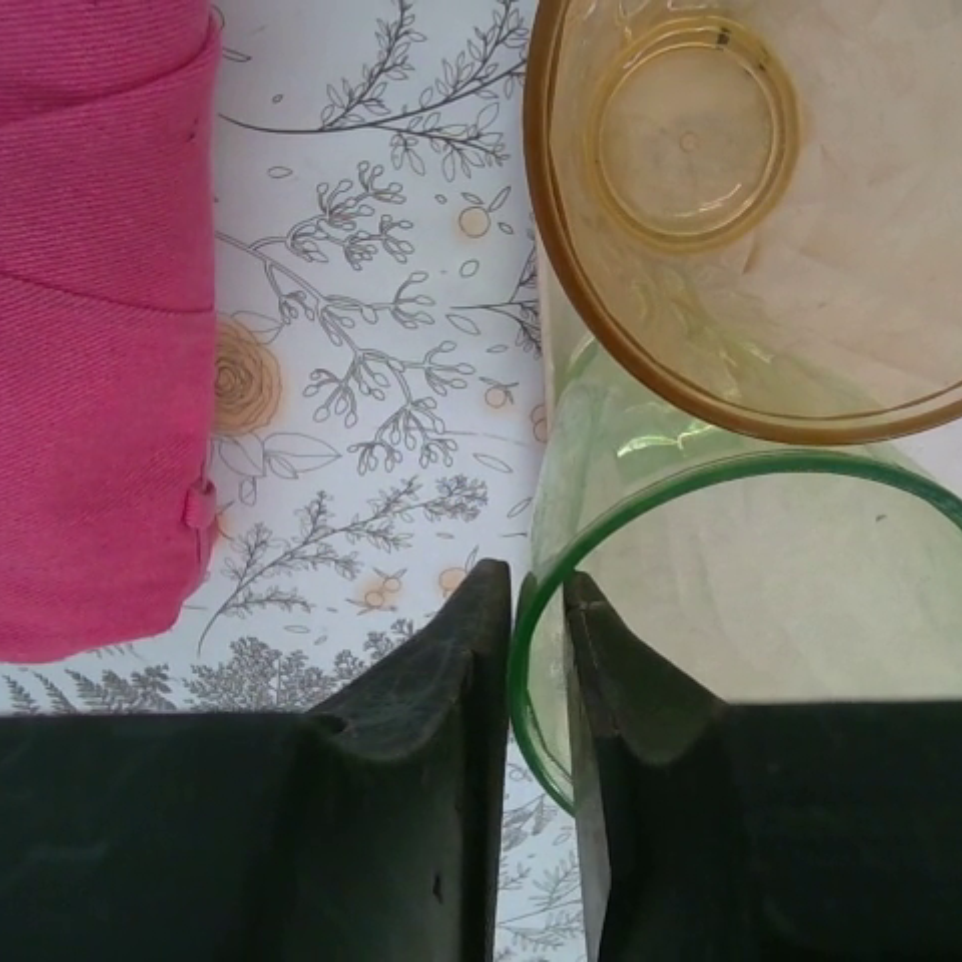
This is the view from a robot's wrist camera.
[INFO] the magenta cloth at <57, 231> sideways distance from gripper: 10.9 centimetres to the left
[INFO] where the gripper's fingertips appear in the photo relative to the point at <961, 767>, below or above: above
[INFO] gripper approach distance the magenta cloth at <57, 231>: 7.3 centimetres
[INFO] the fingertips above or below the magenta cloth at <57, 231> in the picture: below
